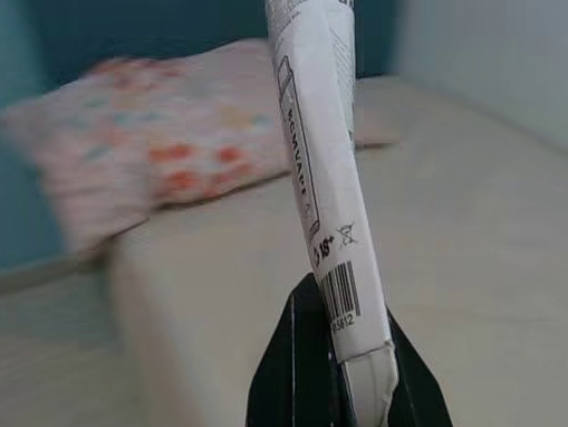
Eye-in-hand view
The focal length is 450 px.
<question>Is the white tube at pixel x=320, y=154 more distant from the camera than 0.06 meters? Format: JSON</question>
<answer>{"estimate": true}</answer>
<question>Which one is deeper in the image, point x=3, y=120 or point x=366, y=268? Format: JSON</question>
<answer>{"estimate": "point x=3, y=120"}</answer>
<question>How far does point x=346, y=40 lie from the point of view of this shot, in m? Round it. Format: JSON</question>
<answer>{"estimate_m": 0.11}</answer>
